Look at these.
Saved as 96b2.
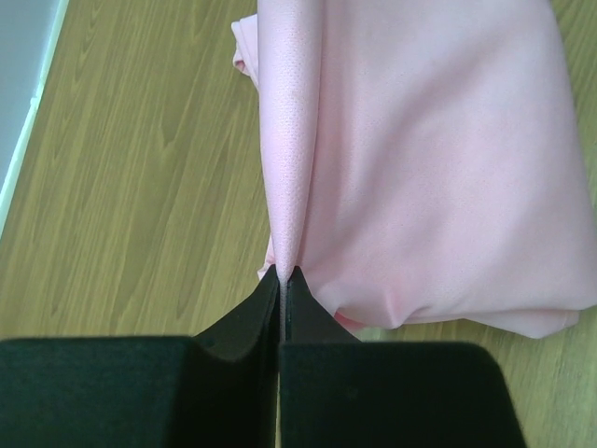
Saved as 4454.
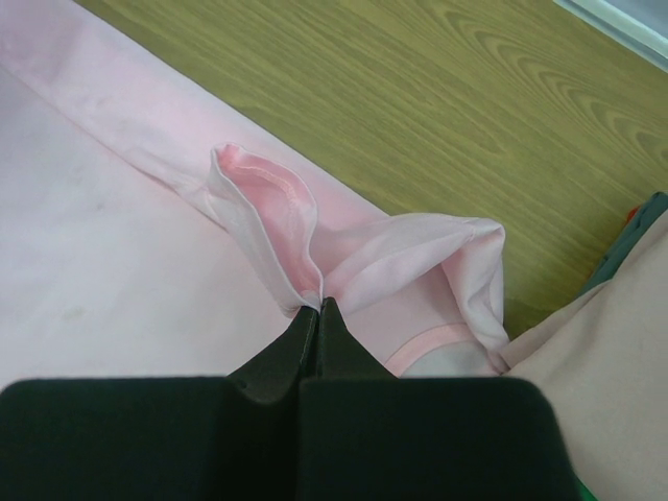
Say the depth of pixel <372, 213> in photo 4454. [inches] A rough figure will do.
12 in
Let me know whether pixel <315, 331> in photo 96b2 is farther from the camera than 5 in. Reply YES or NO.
NO
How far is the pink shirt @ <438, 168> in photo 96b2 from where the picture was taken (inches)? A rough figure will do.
6 in
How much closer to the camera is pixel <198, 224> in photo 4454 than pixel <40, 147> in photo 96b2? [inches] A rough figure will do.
5 in
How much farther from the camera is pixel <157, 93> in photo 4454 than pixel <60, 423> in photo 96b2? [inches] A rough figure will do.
12 in
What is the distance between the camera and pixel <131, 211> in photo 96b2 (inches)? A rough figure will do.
14 in
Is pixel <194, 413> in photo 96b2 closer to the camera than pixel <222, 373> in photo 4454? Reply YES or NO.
YES
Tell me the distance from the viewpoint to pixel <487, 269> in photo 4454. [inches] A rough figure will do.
10 in
